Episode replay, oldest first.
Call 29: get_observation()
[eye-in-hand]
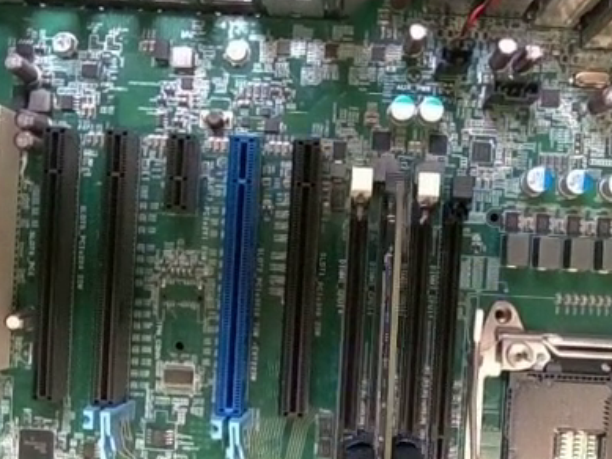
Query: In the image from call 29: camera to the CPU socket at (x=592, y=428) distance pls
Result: 19.6 cm from the camera.
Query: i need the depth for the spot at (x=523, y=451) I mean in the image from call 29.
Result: It's 19.7 cm away.
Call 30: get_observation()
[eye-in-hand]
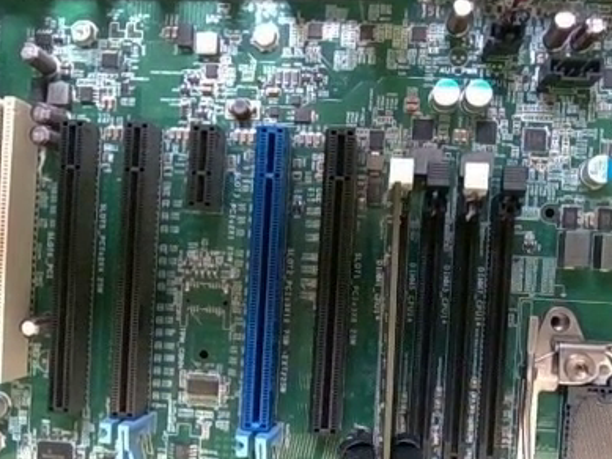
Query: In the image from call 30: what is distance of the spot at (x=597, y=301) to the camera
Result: That's 17.8 cm.
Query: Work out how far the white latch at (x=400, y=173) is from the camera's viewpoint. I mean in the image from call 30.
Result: The depth is 17.2 cm.
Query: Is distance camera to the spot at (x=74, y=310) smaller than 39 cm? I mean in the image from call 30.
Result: yes
